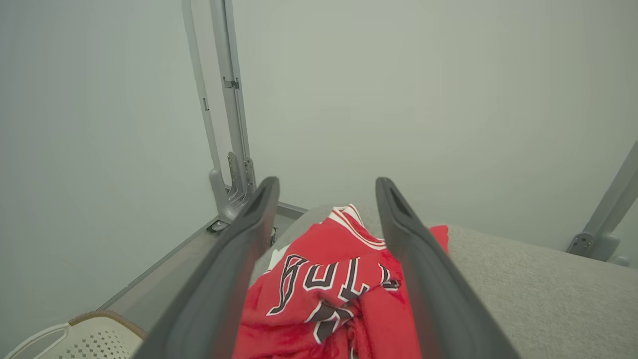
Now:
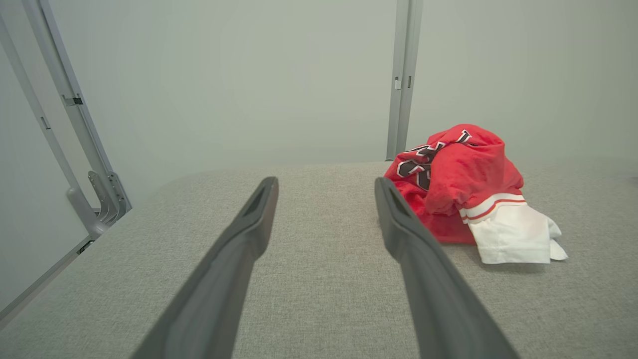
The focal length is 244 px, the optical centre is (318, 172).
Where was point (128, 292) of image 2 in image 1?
out of view
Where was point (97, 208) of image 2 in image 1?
[228, 186]
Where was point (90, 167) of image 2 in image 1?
[232, 149]
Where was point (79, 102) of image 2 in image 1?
[236, 87]
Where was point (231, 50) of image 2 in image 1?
[412, 50]
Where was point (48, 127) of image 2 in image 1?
[207, 109]
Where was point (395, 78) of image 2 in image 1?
out of view
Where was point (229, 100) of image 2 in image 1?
[389, 110]
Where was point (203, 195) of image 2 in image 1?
hidden
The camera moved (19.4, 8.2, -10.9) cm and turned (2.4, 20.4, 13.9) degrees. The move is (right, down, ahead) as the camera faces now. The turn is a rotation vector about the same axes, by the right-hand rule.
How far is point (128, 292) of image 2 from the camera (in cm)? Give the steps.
Same point in image 1: out of view, so can't triangulate
Estimated depth: about 25.2 cm
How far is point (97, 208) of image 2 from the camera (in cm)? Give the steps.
Same point in image 1: (228, 186)
Lens distortion: too large to triangulate
Estimated depth: about 85.9 cm
